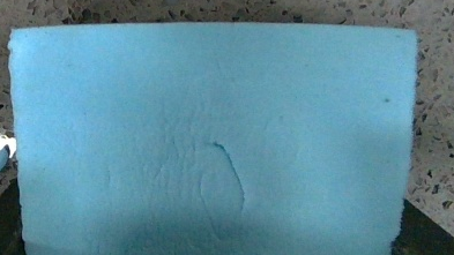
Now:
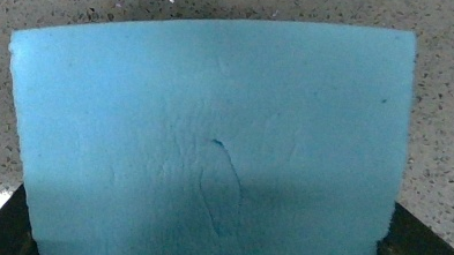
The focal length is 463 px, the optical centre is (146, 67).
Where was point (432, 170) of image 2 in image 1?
out of view
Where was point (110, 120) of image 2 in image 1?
moved
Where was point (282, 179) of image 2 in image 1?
moved
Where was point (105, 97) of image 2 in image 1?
moved
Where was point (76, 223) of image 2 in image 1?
moved
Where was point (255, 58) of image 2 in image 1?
moved
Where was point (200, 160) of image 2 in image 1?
moved
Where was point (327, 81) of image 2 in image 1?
moved
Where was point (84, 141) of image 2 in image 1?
moved
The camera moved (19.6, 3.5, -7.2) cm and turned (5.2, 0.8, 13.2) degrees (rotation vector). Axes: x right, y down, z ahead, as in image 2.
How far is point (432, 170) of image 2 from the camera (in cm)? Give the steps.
Match in image 1: out of view, so can't triangulate
Depth by eye ≈ 20.9 cm
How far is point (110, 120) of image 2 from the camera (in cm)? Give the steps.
Match in image 1: it moved, so can't triangulate
Depth by eye ≈ 6.8 cm
